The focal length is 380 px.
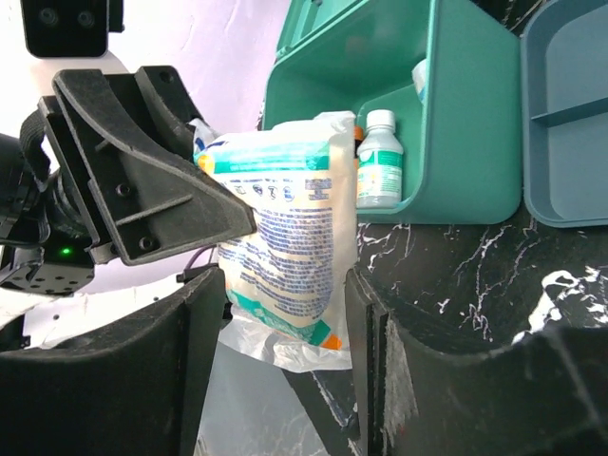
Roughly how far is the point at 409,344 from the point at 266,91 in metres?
0.367

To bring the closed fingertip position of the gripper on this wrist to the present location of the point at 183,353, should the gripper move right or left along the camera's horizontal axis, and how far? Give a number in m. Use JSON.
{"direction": "left", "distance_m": 0.024}

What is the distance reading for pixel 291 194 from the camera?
13.0 centimetres

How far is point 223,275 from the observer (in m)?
0.158

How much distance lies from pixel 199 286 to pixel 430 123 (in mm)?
163

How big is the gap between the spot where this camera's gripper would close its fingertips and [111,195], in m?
0.102

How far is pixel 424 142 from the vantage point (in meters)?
0.211

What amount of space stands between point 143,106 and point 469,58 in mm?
201

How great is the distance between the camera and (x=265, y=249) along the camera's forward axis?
14.8cm

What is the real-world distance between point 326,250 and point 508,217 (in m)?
0.212

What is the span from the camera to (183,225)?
180mm

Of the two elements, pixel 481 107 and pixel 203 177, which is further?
pixel 481 107

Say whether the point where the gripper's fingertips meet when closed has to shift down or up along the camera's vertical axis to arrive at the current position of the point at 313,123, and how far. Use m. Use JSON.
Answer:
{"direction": "up", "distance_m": 0.054}

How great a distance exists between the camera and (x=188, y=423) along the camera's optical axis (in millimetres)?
104

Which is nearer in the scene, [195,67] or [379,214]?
[379,214]

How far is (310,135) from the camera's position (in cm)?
12.4

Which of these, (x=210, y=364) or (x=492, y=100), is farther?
(x=492, y=100)

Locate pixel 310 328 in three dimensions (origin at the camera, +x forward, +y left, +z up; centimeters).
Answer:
(14.6, -0.2, -3.8)

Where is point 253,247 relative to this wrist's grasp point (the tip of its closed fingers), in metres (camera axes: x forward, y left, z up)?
(0.007, 0.013, 0.010)

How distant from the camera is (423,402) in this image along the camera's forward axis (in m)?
0.061

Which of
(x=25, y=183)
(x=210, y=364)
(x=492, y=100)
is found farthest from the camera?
(x=492, y=100)

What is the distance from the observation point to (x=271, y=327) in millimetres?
167

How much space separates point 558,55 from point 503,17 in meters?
0.067

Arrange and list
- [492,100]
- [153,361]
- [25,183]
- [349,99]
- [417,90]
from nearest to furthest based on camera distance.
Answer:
1. [153,361]
2. [25,183]
3. [492,100]
4. [417,90]
5. [349,99]

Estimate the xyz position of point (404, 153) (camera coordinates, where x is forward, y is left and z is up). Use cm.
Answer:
(38.6, -10.3, 8.1)

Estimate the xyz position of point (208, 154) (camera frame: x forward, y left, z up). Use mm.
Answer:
(159, 41, 33)
